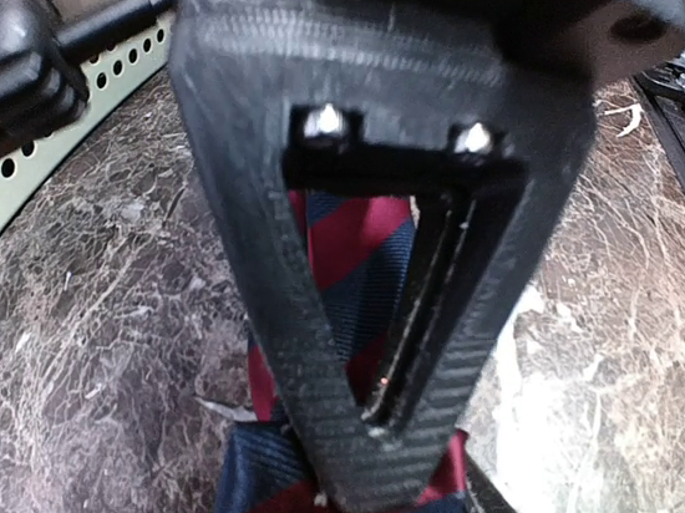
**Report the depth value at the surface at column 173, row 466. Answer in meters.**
About 0.099 m.

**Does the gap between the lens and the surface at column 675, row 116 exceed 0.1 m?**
Yes.

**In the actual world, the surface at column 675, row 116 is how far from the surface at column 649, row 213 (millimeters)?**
Somewhere around 124 mm.

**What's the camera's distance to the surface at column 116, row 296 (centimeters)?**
Approximately 13.4 cm.

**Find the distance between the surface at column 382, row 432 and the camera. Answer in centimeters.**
Around 6.8 cm.

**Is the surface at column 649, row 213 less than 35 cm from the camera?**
Yes.

